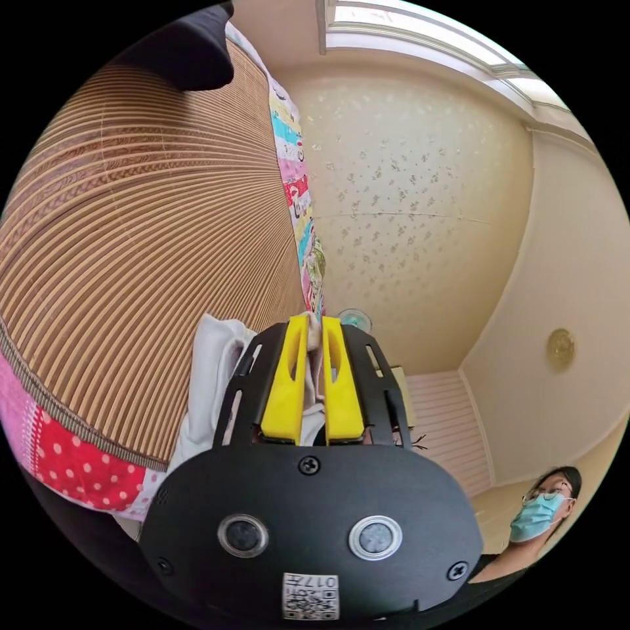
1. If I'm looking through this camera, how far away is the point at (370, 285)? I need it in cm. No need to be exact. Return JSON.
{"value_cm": 223}
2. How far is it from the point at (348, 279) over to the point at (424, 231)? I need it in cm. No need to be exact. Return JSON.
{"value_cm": 106}
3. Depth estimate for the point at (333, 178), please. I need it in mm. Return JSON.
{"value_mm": 1435}
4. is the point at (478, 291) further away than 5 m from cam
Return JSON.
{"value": false}
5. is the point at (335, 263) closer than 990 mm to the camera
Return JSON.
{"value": false}
